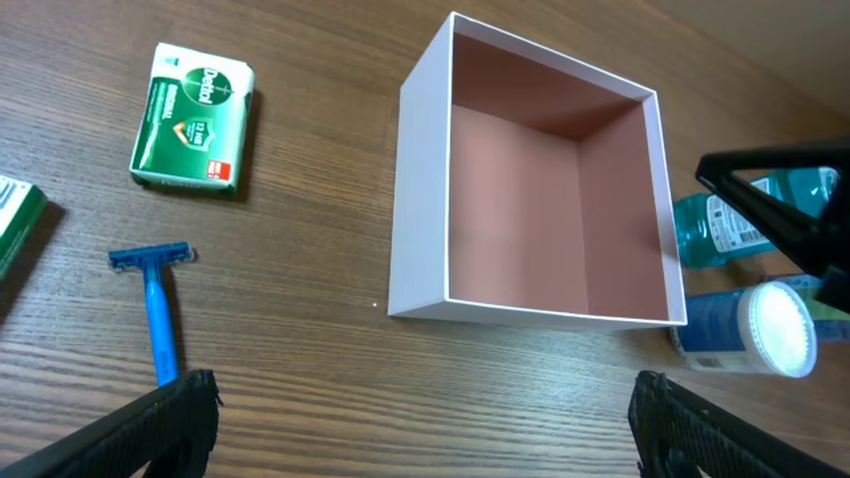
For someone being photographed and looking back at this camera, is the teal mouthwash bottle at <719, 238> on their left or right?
left
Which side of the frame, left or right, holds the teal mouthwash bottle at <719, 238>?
right
